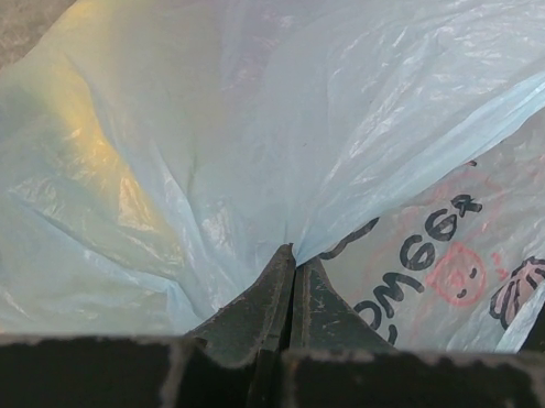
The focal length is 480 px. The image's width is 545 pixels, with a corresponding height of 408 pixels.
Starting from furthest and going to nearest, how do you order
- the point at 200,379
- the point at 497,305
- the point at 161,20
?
the point at 161,20
the point at 497,305
the point at 200,379

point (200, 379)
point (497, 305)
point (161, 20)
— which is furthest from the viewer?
point (161, 20)

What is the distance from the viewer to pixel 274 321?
0.088 m

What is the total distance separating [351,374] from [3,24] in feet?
1.150

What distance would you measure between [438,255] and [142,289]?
175mm

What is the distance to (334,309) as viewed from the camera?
0.305 ft

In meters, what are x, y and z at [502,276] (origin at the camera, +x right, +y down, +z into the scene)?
(0.131, 0.042, 0.259)

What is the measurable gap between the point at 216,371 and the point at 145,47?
0.278 meters

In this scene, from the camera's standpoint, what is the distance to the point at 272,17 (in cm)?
28.2

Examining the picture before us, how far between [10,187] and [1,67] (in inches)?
3.32

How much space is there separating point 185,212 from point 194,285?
39 mm

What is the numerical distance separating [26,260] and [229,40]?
6.63 inches

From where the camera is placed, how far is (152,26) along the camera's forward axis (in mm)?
291

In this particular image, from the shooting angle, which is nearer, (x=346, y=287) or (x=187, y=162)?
(x=187, y=162)

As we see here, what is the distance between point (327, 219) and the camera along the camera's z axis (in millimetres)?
140

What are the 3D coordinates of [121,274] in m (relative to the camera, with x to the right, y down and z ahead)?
(-0.082, 0.039, 0.271)

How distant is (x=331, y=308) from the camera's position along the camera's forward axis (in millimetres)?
94

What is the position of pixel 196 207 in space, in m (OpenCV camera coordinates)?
(-0.040, 0.002, 0.260)

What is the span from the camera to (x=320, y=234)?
0.137 m

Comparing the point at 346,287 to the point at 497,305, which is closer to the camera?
the point at 497,305

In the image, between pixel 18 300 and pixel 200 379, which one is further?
pixel 18 300

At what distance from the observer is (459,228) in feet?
0.925

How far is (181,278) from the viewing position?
26.2 centimetres
